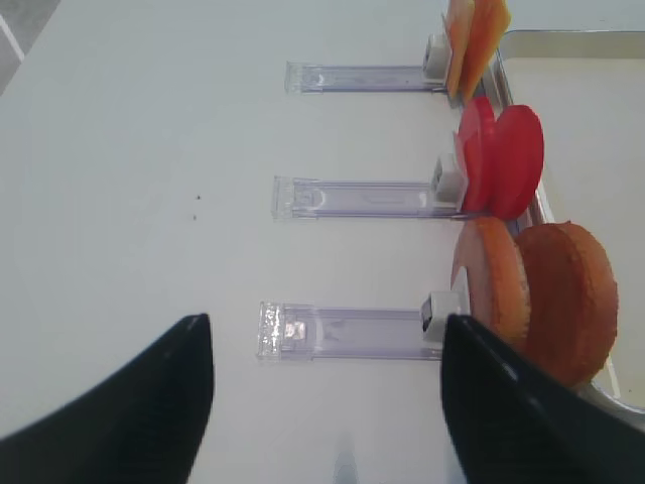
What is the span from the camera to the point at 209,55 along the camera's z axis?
521 millimetres

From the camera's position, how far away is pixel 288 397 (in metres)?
0.31

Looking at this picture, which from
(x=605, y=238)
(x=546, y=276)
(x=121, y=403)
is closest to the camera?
(x=121, y=403)

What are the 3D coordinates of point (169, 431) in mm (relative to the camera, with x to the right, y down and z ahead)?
(-28, 39, 92)

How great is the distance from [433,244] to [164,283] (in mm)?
201

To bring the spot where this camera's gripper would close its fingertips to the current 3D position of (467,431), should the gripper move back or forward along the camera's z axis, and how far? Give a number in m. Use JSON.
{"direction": "back", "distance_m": 0.020}

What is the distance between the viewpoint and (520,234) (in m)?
0.31

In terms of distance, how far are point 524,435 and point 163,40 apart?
0.55 meters

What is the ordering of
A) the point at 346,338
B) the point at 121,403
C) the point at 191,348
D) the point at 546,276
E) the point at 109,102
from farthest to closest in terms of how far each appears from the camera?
the point at 109,102, the point at 346,338, the point at 546,276, the point at 191,348, the point at 121,403

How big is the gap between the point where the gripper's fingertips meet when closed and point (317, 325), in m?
0.22

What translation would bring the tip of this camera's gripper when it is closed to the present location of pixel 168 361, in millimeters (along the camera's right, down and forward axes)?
(-30, -2, -29)

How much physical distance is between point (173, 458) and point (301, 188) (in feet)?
1.06

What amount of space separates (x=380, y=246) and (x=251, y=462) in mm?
170

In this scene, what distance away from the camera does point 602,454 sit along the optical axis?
0.06 m

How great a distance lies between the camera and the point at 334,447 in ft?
0.96

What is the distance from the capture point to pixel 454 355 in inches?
4.24

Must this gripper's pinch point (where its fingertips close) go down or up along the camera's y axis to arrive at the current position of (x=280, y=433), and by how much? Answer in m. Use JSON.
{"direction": "down", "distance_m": 0.100}

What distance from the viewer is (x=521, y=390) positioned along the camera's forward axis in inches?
3.23

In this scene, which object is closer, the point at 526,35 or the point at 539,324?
the point at 539,324

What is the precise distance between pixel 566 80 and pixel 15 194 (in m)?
0.51

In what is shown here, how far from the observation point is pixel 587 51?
49.1 centimetres

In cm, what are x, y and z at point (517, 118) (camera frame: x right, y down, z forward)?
(12.7, -6.6, 32.7)

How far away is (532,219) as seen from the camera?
372 mm

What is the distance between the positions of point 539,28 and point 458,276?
0.35 m

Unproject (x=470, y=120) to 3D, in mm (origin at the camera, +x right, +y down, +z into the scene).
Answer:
(106, -71, 358)

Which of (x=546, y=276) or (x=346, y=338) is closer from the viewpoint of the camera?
(x=546, y=276)

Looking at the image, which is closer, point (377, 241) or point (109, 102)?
point (377, 241)
